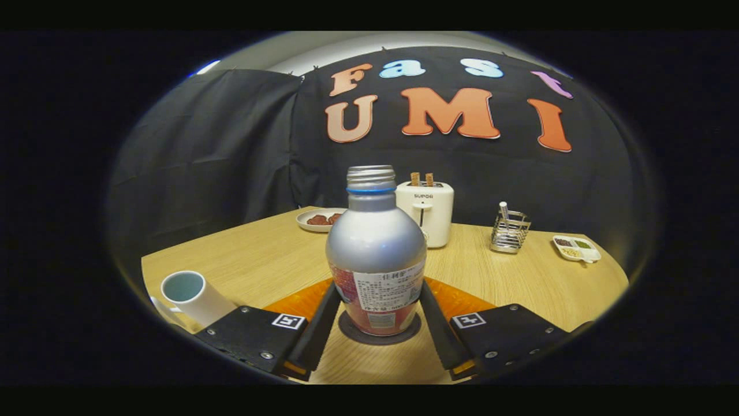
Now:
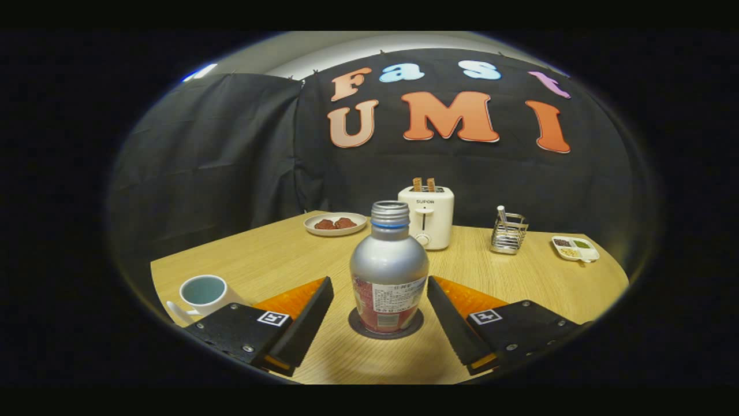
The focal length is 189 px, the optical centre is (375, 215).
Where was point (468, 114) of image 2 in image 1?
[469, 110]
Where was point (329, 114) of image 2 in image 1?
[327, 109]
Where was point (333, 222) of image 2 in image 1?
[327, 217]
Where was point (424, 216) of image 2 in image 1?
[421, 211]
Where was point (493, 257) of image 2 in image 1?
[493, 256]
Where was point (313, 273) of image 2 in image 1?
[303, 271]
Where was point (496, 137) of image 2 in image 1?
[497, 134]
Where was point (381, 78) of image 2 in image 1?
[381, 74]
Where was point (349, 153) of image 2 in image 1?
[346, 148]
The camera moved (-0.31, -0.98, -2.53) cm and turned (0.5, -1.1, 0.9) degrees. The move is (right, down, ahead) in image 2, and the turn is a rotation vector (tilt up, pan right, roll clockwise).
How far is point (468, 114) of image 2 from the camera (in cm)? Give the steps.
Same point in image 1: (469, 110)
Lens distortion: too large to triangulate
Depth ~ 62.4 cm
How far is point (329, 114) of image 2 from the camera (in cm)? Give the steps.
Same point in image 1: (327, 109)
Lens distortion: too large to triangulate
Depth ~ 96.1 cm
